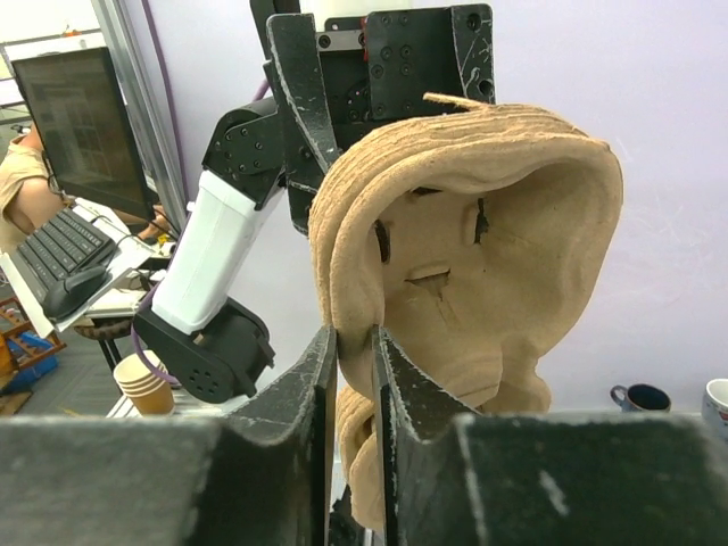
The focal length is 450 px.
The range from the camera to the spot at (354,415) is 7.8 inches.
In camera coordinates, the spot at (337,96) has a depth of 9.3 inches.
In terms of distance to the camera, between the spot at (283,378) and the spot at (662,175) the larger belongs to the spot at (662,175).
Looking through the camera, the spot at (512,390) is about 7.5 inches away.
Seen from the camera, the spot at (245,100) lies at a depth of 25.6 inches.
Straight-line distance, the spot at (662,175) to the spot at (512,390): 24.3 inches.
In camera coordinates, the spot at (58,74) has a depth of 22.9 inches.
The spot at (337,96) lies at a distance from the spot at (283,378) of about 7.2 inches.
